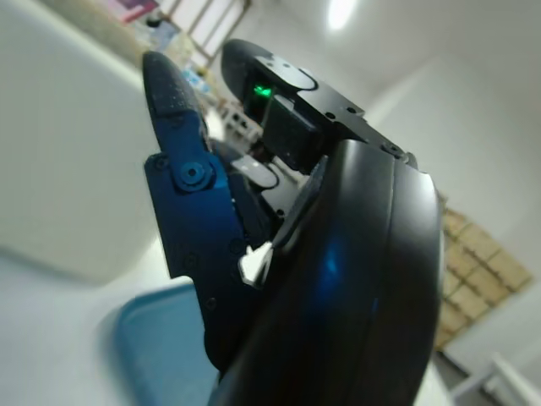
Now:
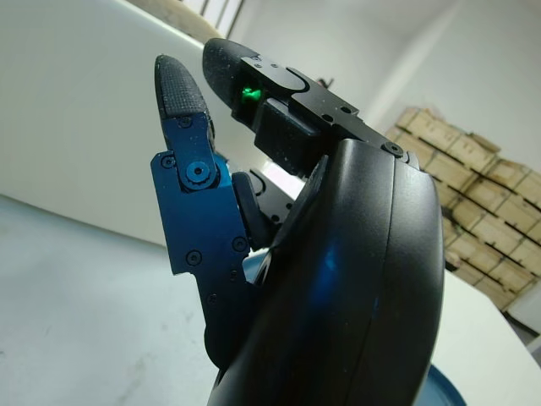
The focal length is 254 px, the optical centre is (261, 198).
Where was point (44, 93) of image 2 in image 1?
out of view
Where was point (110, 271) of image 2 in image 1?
out of view
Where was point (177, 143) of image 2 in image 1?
on the gripper
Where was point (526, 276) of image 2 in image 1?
[461, 319]
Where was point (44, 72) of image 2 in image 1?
out of view
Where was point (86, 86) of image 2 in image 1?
out of view
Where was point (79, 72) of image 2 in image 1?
out of view
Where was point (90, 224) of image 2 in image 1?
out of view
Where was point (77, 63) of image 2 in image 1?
out of view
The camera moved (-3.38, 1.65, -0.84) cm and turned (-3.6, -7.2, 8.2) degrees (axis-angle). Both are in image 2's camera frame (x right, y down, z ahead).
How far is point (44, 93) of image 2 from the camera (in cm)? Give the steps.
Same point in image 1: out of view, so can't triangulate
Depth ≈ 15.9 cm
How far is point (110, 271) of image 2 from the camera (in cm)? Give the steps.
Same point in image 1: out of view, so can't triangulate
Depth ≈ 19.4 cm
